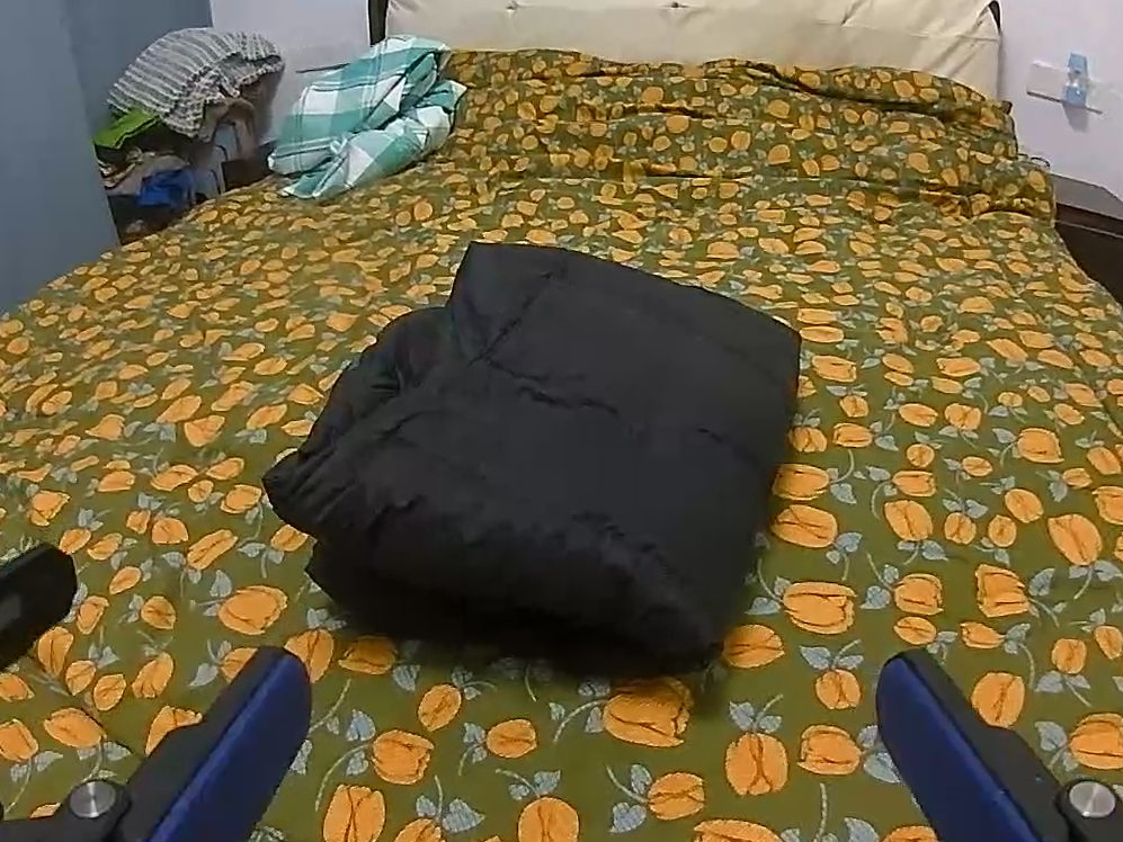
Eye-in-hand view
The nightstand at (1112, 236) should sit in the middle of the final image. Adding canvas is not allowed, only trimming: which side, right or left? left
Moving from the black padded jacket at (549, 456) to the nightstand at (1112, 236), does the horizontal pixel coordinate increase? yes
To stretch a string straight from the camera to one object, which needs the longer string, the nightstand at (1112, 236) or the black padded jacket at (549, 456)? the nightstand
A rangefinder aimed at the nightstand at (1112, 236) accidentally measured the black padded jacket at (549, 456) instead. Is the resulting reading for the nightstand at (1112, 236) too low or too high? too low
